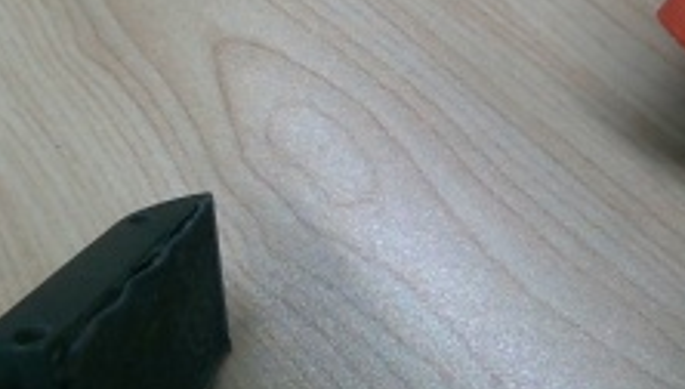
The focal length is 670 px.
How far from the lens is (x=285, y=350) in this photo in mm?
103

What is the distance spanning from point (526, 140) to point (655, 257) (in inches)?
1.15

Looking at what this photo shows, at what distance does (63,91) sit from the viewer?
132 millimetres

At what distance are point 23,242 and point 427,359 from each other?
0.069 meters

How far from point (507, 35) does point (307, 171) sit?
1.81 inches

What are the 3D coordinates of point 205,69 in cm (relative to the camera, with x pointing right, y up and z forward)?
(-2.5, 2.3, 13.0)

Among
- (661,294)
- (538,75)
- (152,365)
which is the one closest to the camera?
(152,365)

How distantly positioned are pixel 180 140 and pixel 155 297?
0.176ft

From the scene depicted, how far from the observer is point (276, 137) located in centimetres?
12.1

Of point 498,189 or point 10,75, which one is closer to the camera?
point 498,189

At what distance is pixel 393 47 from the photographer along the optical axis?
127mm

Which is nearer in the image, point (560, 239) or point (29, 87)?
point (560, 239)

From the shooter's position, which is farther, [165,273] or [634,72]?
[634,72]

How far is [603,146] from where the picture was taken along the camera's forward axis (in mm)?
110

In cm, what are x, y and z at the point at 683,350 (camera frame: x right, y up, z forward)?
(5.0, -2.3, 9.3)

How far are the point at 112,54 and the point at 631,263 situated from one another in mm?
102

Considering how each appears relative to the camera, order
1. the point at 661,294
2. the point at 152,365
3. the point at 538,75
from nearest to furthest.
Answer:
the point at 152,365 < the point at 661,294 < the point at 538,75

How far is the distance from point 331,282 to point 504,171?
0.034m

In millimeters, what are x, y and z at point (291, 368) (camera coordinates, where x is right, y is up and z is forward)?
(-7, -26, 102)

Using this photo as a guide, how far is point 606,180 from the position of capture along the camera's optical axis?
107 mm

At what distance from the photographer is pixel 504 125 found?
0.378 ft

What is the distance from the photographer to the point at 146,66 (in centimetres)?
13.3

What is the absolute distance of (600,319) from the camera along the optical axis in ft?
0.318
